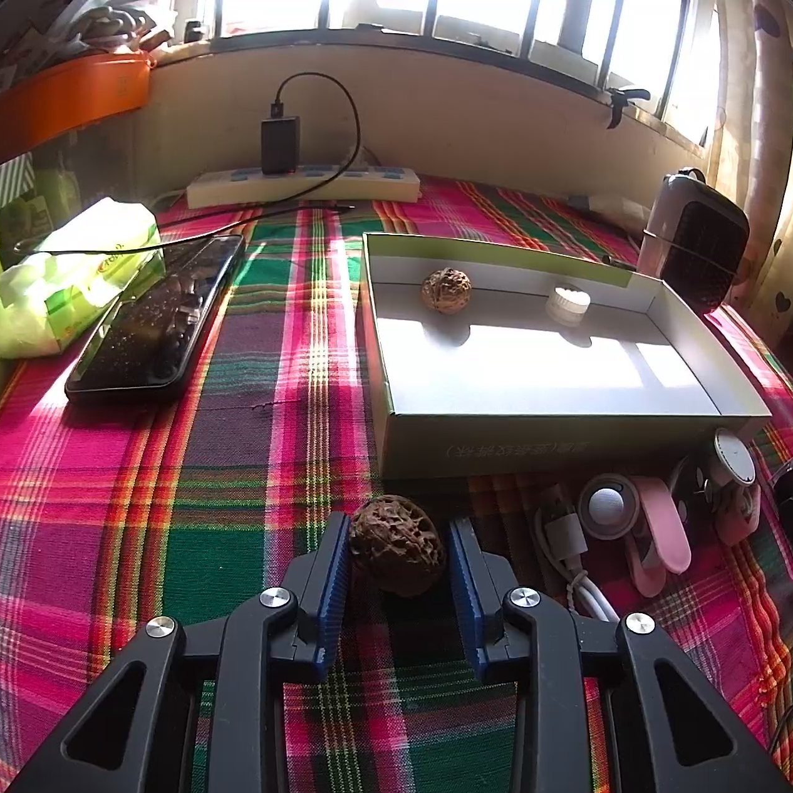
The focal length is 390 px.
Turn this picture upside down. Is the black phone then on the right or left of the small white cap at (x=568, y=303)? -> right
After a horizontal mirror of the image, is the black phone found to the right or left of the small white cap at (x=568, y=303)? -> right
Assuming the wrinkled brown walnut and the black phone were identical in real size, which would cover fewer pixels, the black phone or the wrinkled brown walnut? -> the black phone
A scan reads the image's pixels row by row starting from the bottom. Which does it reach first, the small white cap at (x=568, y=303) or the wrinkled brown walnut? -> the wrinkled brown walnut
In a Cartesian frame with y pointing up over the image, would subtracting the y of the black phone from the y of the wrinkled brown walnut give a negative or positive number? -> negative
